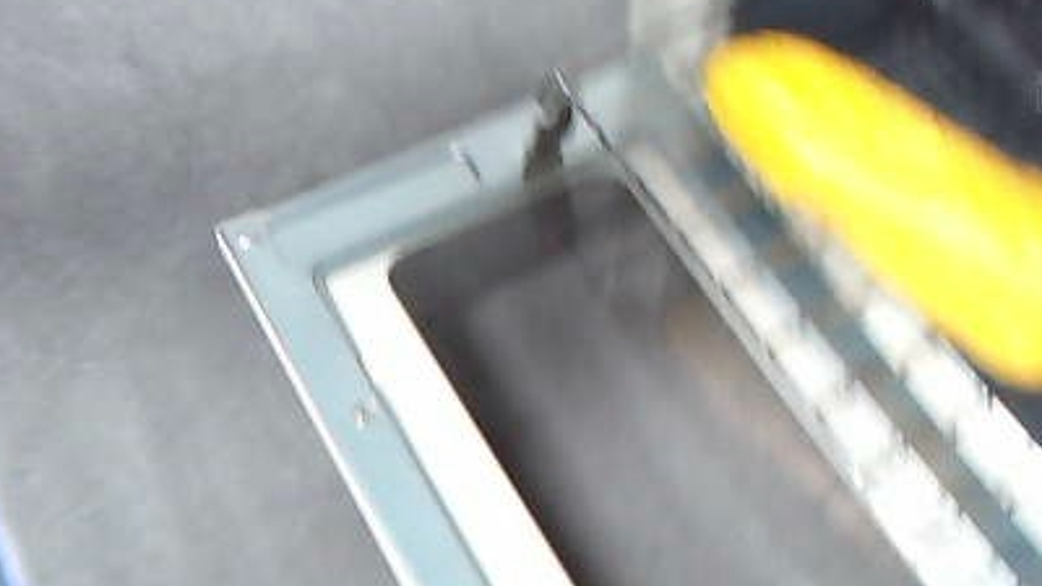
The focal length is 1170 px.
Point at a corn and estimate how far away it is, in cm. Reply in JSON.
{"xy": [926, 204], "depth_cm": 30.2}
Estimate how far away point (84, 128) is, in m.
0.45
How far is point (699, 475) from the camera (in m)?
0.39
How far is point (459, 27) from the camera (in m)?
0.47
